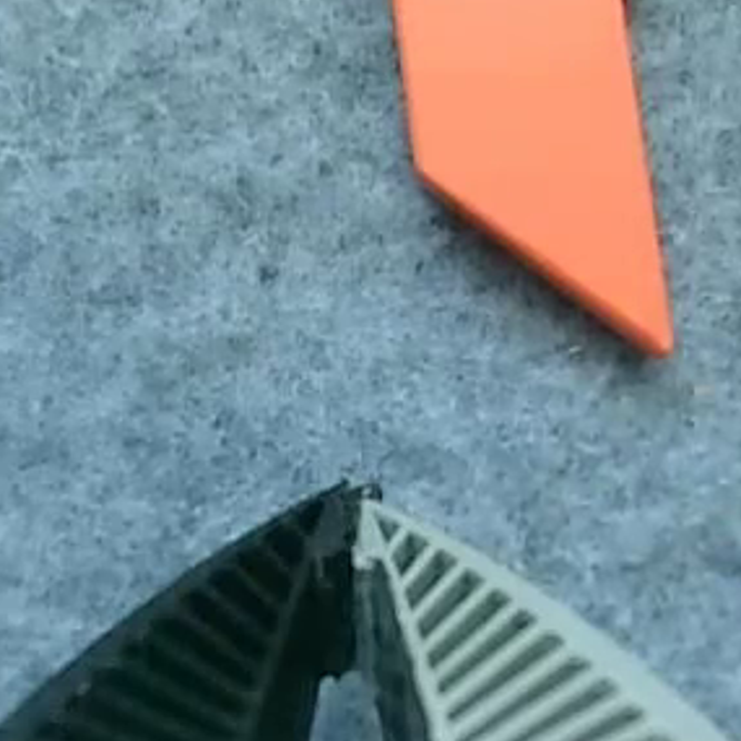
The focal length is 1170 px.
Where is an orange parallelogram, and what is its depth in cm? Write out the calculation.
Position in the image: (518, 84)
Edges: (403, 73), (627, 38)
Span in pixels = √((627 − 403)² + (73 − 38)²) = 227 px
True span ≈ 2.5 cm
Depth = focal length × true span / span in pixels = 1170 × 2.5 / 227 = 12.9 cm
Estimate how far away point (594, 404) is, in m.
0.14
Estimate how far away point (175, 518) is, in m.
0.13
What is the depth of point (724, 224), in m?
0.14
